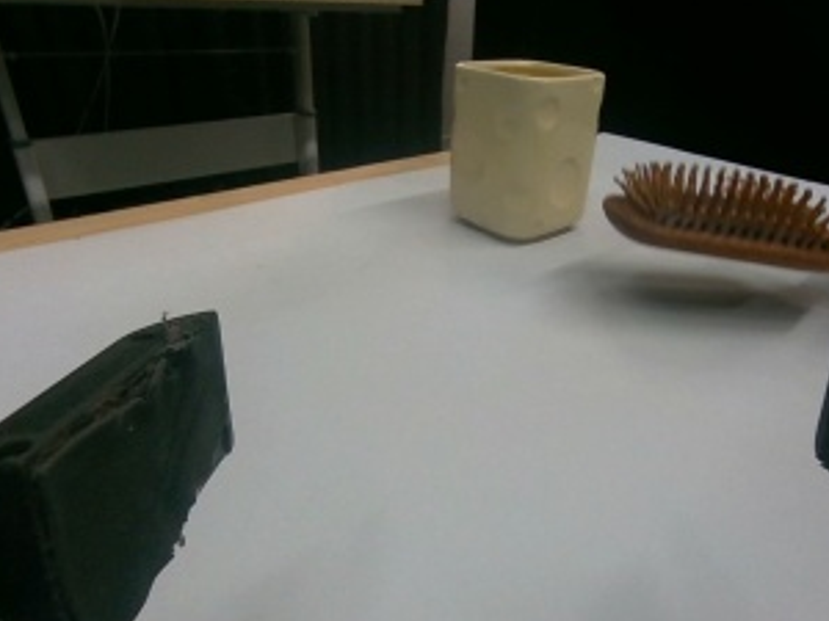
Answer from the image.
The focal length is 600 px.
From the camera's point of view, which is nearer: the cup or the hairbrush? The hairbrush
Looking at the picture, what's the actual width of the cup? 97 millimeters
